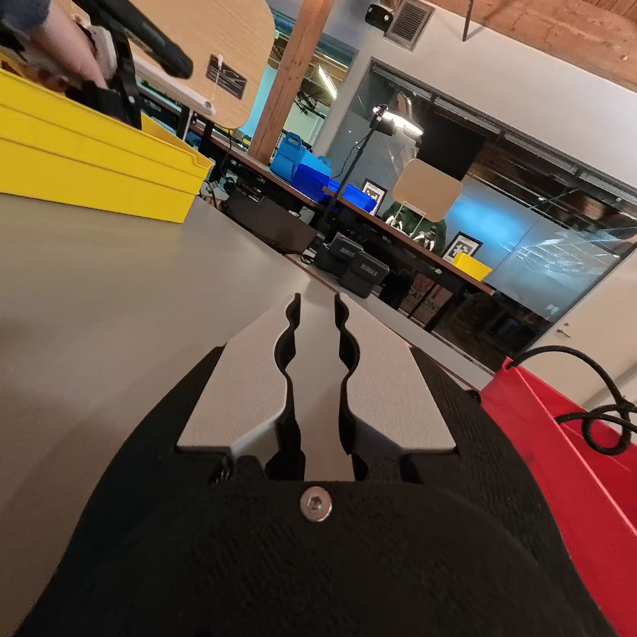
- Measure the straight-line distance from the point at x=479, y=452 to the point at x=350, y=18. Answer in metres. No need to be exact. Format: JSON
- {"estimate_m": 4.91}
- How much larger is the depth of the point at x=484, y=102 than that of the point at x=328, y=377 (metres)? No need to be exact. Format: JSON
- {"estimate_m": 2.75}
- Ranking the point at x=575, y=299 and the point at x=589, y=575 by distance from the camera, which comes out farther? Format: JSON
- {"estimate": "point at x=575, y=299"}
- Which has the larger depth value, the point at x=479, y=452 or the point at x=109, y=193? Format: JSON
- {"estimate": "point at x=109, y=193"}
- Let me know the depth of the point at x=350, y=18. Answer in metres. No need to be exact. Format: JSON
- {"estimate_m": 3.27}
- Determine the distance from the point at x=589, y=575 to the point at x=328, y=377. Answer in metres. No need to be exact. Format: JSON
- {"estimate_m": 0.20}
